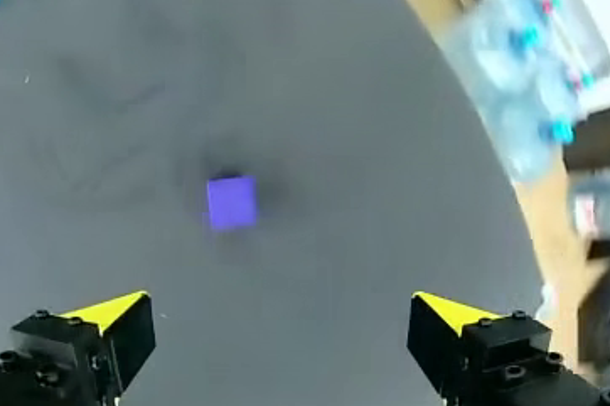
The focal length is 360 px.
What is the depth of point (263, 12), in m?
0.27
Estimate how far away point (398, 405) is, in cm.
26.5
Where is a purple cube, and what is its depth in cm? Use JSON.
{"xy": [230, 201], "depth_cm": 21.9}
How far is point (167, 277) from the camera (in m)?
0.23
